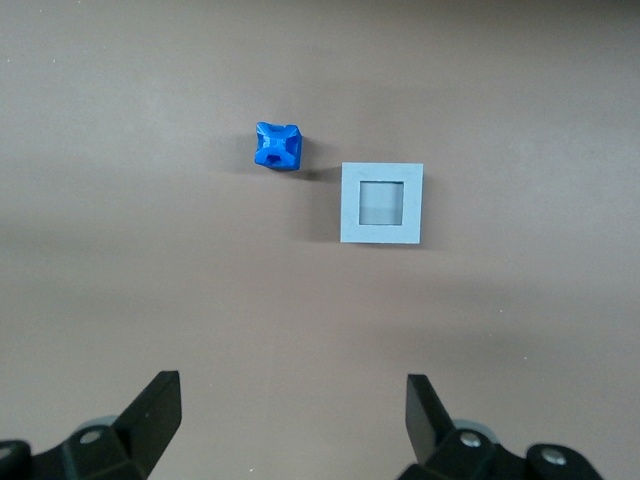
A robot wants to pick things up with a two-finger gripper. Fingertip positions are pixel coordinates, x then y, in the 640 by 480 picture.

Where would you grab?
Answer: [[248, 145], [307, 147]]

